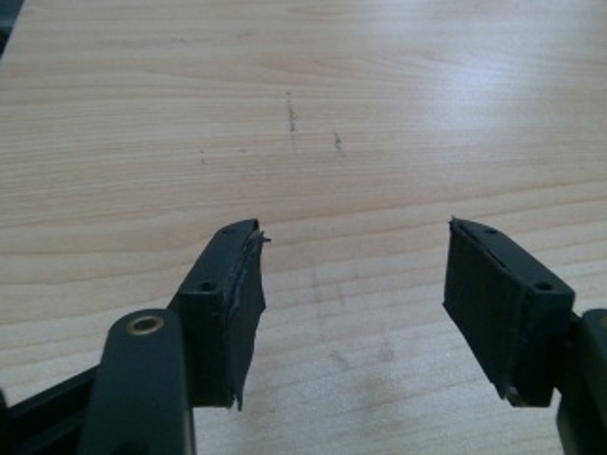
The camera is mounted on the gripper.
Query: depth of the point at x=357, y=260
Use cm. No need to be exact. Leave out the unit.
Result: 16
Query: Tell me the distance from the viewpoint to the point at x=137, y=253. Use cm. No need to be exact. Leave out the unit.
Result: 16
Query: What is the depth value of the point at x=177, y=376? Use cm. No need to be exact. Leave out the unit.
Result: 6
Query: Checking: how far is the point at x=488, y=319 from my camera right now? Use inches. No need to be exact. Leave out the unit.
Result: 3
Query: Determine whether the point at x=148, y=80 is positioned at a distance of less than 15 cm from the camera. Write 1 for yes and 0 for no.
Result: 0
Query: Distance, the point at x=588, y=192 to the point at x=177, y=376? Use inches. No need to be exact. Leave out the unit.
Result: 8
